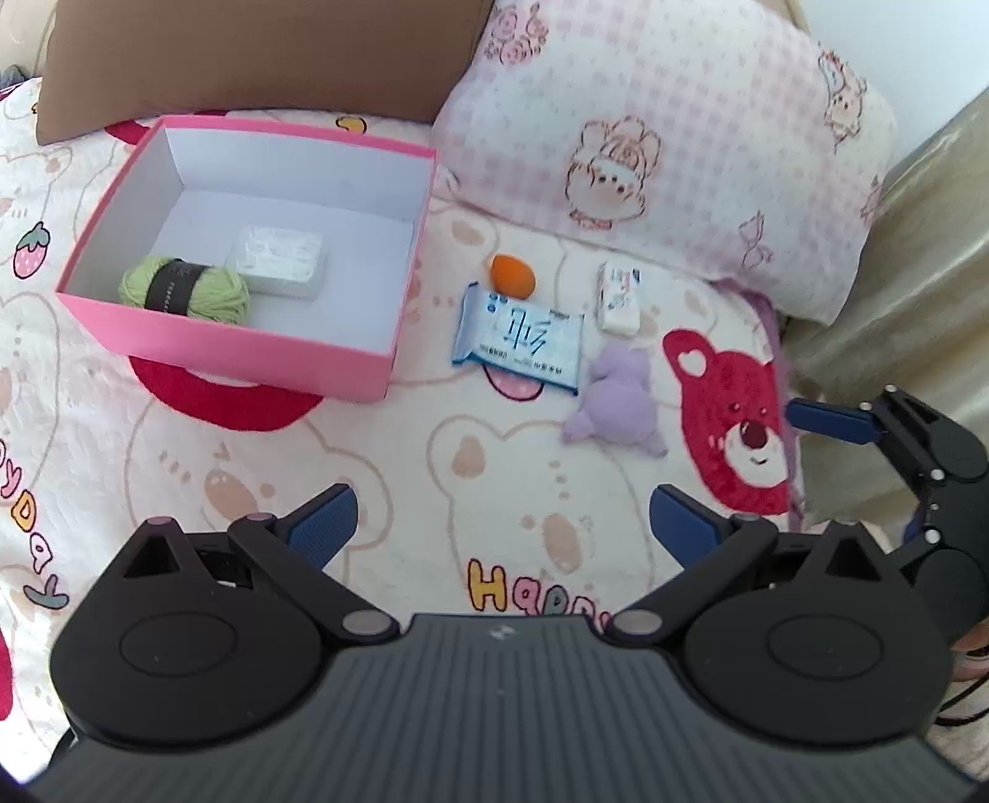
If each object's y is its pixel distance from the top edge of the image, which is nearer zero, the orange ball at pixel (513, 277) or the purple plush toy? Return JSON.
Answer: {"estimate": "the orange ball"}
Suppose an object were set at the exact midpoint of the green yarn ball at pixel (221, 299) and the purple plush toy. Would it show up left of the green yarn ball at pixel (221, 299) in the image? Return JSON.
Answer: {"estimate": "no"}
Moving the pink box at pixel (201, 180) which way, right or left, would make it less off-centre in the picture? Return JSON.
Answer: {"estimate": "right"}
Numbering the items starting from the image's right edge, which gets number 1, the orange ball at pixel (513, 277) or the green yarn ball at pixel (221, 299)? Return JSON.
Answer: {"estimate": "the orange ball"}
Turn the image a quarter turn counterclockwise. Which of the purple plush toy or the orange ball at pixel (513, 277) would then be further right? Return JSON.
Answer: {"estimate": "the purple plush toy"}
